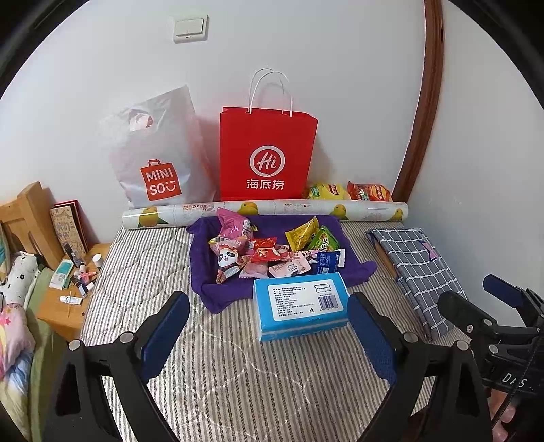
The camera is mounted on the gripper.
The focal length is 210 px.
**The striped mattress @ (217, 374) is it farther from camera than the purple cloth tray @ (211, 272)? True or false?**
False.

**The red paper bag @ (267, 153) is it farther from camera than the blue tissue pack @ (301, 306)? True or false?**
True.

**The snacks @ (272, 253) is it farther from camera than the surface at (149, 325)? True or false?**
True.

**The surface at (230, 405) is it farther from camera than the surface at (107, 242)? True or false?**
False.

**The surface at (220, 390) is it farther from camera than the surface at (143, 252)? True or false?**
False.

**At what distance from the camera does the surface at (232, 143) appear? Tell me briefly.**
In this image, the depth of the surface at (232, 143) is roughly 17.0 in.

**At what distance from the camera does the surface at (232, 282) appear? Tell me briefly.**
The surface at (232, 282) appears at a camera distance of 14.9 in.

